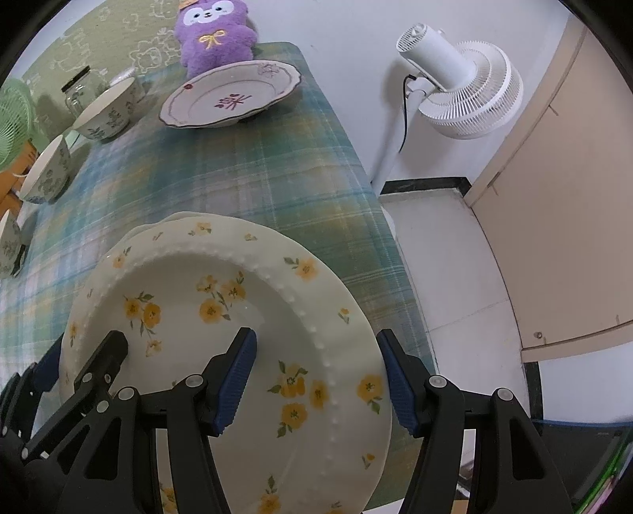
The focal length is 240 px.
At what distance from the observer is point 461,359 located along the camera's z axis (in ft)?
2.658

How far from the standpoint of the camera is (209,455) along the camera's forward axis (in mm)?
48

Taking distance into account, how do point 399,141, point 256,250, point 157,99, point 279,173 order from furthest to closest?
point 399,141 → point 157,99 → point 279,173 → point 256,250

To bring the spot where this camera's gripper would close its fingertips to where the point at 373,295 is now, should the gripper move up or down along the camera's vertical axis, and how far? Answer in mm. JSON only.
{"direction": "up", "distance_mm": 20}

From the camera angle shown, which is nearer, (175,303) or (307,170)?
(175,303)

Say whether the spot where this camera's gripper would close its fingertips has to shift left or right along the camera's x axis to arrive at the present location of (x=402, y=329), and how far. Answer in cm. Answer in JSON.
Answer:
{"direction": "right", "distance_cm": 5.7}

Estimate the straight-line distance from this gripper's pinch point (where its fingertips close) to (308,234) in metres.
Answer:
0.079

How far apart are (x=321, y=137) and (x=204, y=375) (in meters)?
0.223

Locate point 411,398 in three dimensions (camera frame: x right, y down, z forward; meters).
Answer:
(0.033, 0.043, 0.070)

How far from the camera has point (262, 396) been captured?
115mm

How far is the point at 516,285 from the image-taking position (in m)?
0.831

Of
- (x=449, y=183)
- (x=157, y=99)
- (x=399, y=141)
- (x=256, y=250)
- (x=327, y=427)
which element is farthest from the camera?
(x=449, y=183)

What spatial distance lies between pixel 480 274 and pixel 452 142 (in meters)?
0.594

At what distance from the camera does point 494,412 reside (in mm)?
53

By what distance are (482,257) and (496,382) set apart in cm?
58.5

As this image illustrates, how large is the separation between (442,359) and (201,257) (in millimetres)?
960

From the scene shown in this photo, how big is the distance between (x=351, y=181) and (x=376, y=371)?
15.5 cm

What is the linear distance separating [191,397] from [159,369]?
82mm

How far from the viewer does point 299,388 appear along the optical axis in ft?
0.351

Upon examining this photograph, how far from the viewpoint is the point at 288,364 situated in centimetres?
11.3

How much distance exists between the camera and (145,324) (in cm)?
12.5

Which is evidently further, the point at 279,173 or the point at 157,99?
the point at 157,99

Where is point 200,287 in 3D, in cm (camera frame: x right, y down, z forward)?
(-6.5, 0.9, 12.9)

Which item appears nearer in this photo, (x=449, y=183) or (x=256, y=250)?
(x=256, y=250)

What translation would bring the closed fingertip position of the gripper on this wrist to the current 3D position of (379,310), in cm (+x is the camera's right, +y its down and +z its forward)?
(4.2, -1.0, 2.8)

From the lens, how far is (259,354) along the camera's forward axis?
12.1 cm

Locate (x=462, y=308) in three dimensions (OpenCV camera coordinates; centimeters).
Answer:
(61.9, 15.6, 88.2)
